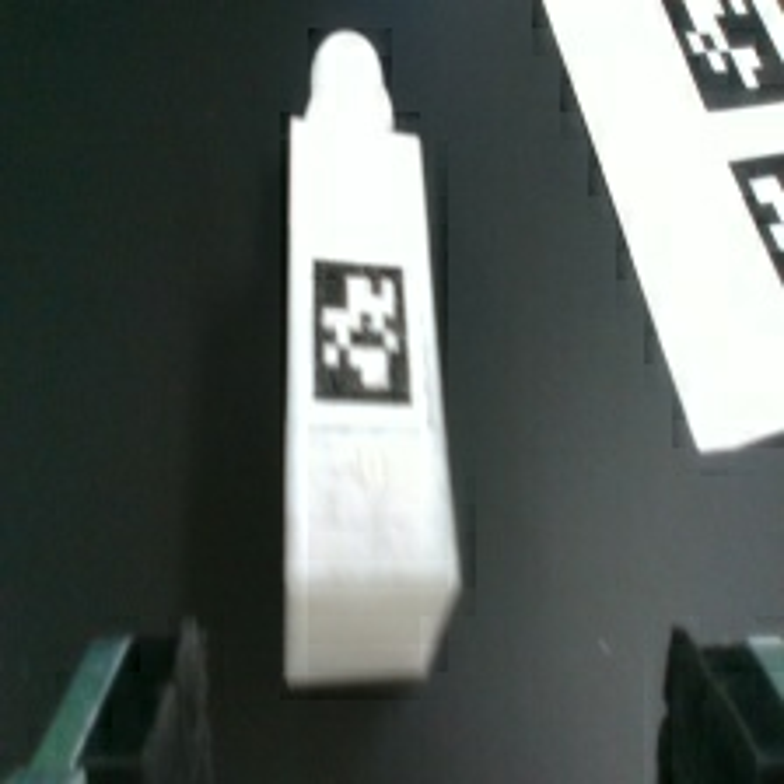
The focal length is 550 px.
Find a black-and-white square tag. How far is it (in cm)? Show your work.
Pixel: (362, 341)
Edge pixels: (316, 330), (404, 330)
Size in pixels = 404 - 316 = 88 px
Physical size: about 1.8 cm
Depth = focal length * physical size / size in pixels = 550 * 1.8 / 88 = 11.2 cm
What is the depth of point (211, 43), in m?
0.18
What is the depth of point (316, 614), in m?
0.10
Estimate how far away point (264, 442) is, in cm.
13.6
